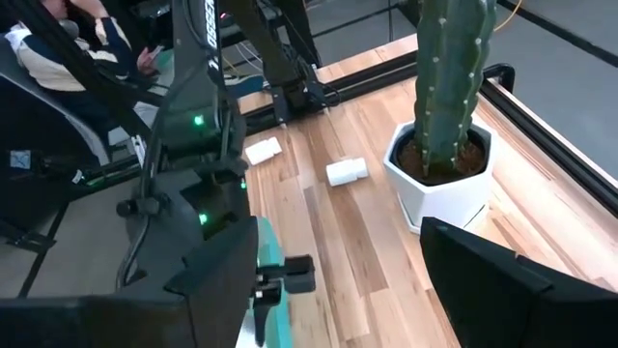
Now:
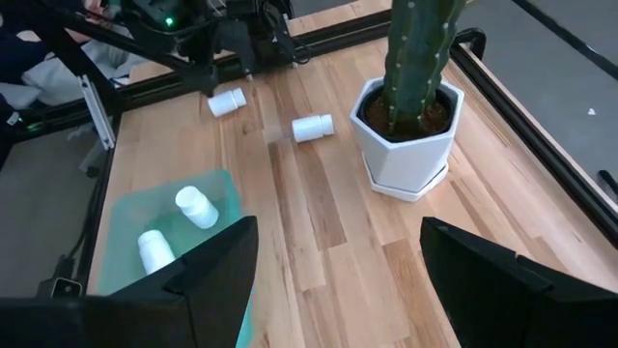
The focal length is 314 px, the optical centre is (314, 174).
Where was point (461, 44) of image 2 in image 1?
[489, 79]
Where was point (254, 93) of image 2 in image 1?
[288, 140]
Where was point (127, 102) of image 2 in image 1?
hidden
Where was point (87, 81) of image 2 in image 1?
[139, 140]
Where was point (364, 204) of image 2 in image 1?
[403, 246]
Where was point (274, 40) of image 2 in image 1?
[305, 90]
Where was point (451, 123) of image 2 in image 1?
[486, 163]
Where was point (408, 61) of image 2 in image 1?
[437, 108]
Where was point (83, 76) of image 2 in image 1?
[136, 136]
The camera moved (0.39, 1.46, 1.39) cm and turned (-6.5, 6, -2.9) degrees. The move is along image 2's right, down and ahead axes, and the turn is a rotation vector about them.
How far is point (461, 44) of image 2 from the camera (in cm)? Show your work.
In image 1: (489, 79)
Lens distortion: small
Corrected for the turn = (489, 79) rotated by (6.5, -6, 2.9) degrees = (459, 53)
Disparity in y = 53 - 44 = 9 px, too small to triangulate
Estimated depth ≈ 62.9 cm
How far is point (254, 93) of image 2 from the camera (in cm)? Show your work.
In image 1: (288, 140)
Lens distortion: small
Corrected for the turn = (288, 140) rotated by (6.5, -6, 2.9) degrees = (256, 100)
Disparity in y = 100 - 93 = 7 px, too small to triangulate
Estimated depth ≈ 68.0 cm
